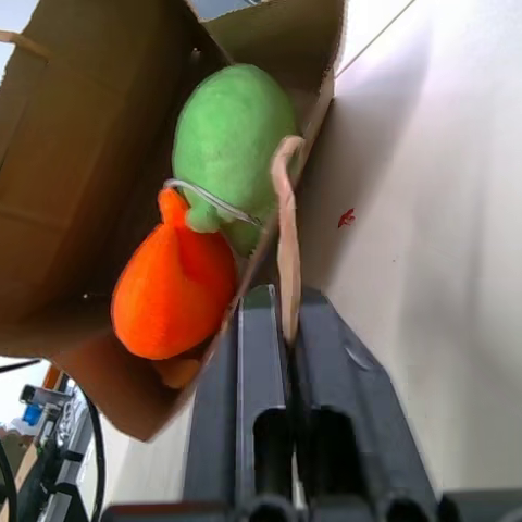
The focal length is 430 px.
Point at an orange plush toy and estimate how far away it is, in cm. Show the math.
Location: (177, 283)
Opposite edges: (143, 357), (201, 234)
Apparent span = √((201 - 143)² + (357 - 234)²) = 136 px
Actual span ≈ 6.0 cm
Depth = focal length × actual span / apparent span = 430 × 6.0 / 136 = 19.0 cm
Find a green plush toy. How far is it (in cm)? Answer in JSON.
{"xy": [237, 114], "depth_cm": 18.3}
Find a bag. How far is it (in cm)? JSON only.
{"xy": [51, 207], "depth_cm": 23.1}
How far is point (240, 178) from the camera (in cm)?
18.5
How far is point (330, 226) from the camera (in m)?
0.22
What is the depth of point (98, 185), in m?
0.25
